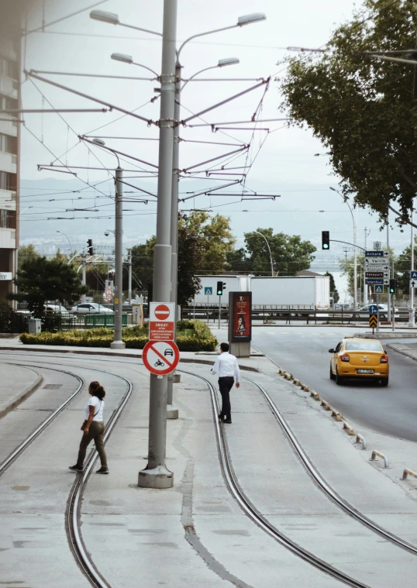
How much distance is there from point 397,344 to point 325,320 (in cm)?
2913

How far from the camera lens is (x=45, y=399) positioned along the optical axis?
21672 mm

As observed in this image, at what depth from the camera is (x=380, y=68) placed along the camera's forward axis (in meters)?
36.3

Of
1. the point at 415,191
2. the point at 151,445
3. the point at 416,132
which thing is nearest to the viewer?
the point at 151,445

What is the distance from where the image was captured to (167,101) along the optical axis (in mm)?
12070

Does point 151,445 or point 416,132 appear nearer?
point 151,445

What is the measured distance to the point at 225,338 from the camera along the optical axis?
151 feet

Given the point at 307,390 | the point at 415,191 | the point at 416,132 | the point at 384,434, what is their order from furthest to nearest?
the point at 415,191, the point at 416,132, the point at 307,390, the point at 384,434

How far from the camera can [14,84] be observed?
5059 millimetres

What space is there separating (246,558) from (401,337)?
147 feet

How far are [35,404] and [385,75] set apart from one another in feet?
78.2

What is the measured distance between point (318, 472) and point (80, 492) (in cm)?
410

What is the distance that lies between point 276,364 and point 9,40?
29.6 m

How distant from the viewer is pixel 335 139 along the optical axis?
38.4 meters

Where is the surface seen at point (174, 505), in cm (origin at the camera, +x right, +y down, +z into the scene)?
(-44, 279, 1052)

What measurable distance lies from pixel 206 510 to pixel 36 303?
3740 centimetres

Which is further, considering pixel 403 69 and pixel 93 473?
pixel 403 69

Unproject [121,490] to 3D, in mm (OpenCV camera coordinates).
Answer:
(-1234, 2786, 11289)

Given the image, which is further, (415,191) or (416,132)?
(415,191)

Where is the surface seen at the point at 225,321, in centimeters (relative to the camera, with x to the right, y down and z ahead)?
(153, 256, 7325)

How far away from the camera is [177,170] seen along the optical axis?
1950 cm

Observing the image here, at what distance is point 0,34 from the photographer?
11.2 ft

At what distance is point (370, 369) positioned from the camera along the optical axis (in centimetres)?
2564
